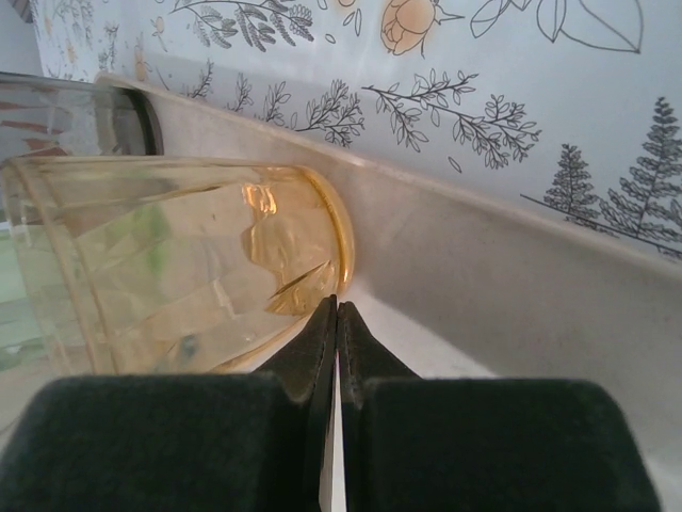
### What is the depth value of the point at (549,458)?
I'd say 3.1 cm.

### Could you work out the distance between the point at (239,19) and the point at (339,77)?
The distance is about 6.4 cm.

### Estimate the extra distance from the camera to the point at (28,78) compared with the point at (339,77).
The point at (28,78) is 6.4 cm farther back.

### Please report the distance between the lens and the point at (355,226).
Roughly 15.2 cm.

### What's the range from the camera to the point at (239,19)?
The depth is 17.5 cm.

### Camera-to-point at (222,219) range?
Roughly 12.4 cm.

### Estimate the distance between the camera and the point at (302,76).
Estimated at 15.7 cm.

